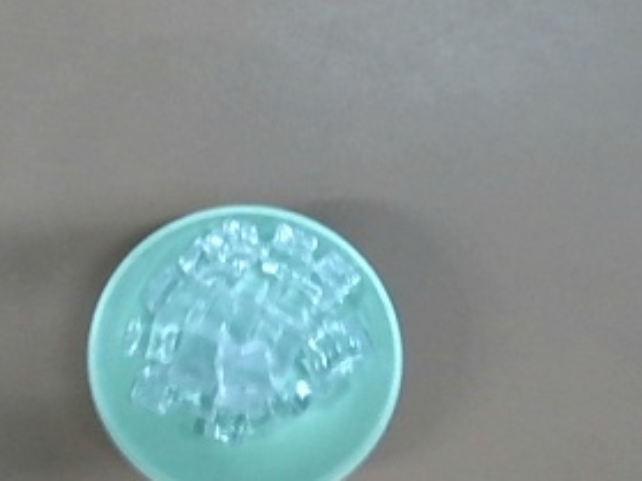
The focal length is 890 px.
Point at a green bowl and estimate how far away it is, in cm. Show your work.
Position in the image: (288, 463)
Edges: (106, 427), (384, 288)
Apparent size = √((384 - 106)² + (427 - 288)²) = 311 px
True size ≈ 13.5 cm
Depth = focal length · true size / apparent size = 890 · 13.5 / 311 = 38.6 cm
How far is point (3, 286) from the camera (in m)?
0.428
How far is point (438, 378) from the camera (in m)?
0.436
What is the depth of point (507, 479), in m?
0.446
